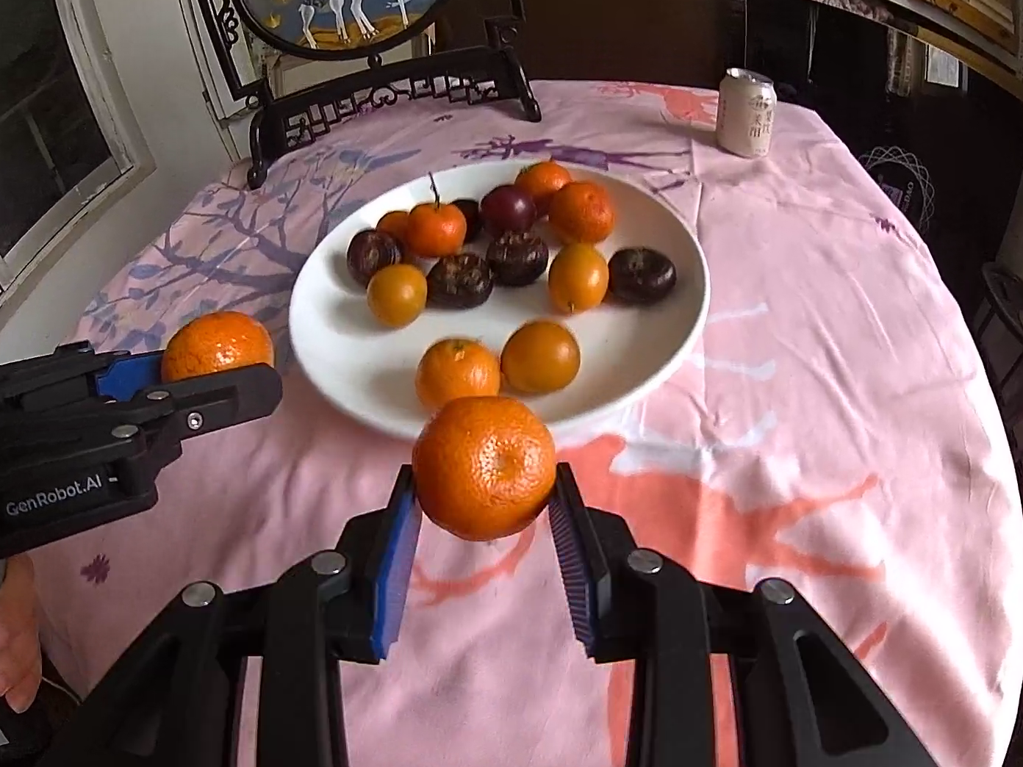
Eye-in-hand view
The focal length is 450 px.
[request] If the smooth orange at column 456, row 369 and the tangerine at column 484, row 458 were towed in a line straight toward the camera, would the tangerine at column 484, row 458 be in front?
[reply] yes
[request] Does reaching the tangerine at column 484, row 458 with the camera take a longer move than reaching the smooth orange at column 456, row 369?
[reply] no
